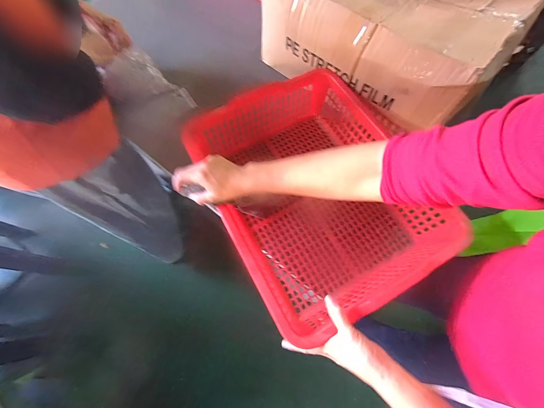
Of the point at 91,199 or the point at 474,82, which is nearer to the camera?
the point at 474,82

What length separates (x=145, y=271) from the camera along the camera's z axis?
1.526 m

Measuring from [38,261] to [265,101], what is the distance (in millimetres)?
1267

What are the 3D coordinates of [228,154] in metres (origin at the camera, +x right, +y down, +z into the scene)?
(-0.105, -0.119, 0.581)

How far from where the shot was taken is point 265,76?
71.9cm

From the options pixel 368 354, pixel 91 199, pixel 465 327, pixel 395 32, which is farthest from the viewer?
pixel 91 199

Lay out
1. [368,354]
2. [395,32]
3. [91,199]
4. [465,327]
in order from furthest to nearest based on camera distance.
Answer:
[91,199] → [395,32] → [465,327] → [368,354]

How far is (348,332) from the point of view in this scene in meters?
0.332

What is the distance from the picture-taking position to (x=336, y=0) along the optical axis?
48.7 centimetres

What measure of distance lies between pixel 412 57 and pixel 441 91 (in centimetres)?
8.2

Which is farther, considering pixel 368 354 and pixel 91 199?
pixel 91 199

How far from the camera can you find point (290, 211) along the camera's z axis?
552mm

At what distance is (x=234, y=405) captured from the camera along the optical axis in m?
1.437

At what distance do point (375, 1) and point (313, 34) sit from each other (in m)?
0.148

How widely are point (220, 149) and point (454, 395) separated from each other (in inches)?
22.42

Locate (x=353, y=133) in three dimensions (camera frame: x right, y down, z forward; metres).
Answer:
(0.193, -0.165, 0.569)

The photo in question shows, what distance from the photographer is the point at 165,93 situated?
0.669 metres

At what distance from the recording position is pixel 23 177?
0.494m

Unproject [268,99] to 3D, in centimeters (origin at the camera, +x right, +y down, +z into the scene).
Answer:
(-0.8, -24.7, 56.9)

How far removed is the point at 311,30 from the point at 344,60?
9.8cm

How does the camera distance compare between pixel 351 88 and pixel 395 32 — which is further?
pixel 351 88

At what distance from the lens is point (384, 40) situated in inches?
17.94

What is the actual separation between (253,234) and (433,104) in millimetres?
449
